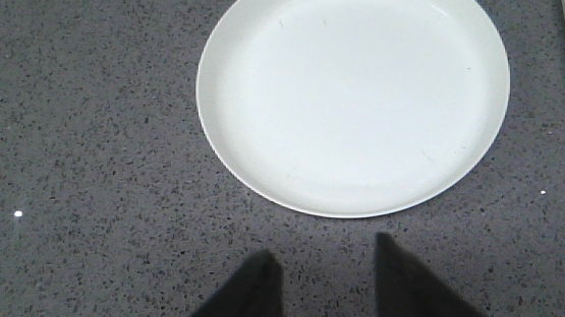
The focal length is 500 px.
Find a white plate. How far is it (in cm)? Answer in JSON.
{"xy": [353, 76], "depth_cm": 32.1}
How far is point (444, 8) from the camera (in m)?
0.33
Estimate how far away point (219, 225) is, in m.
0.29
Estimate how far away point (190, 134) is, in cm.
31.5
